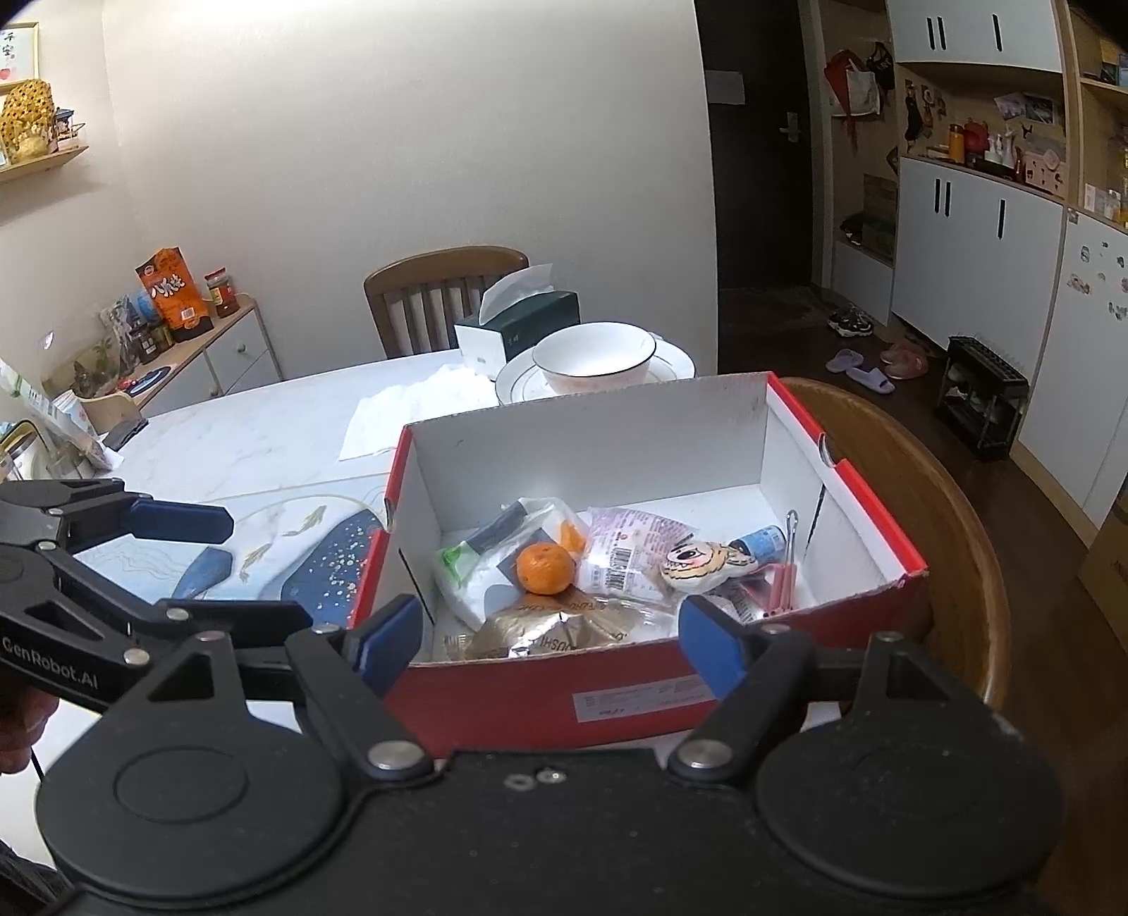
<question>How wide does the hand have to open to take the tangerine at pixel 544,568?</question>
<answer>38 mm.</answer>
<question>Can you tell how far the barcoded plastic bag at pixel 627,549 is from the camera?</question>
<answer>327 mm.</answer>
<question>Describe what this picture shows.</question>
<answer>A black gripper with blue fingertips is in front of a red box holding a tangerine and various packaged items, on a dining table in a home.</answer>
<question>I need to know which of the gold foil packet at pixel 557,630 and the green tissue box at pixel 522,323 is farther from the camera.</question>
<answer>The green tissue box.</answer>
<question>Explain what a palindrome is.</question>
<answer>A palindrome is a word or phrase that reads the same forwards and backwards, such as "level".</answer>
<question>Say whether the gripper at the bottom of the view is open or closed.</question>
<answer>It is open.</answer>
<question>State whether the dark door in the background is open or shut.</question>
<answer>Shut.</answer>
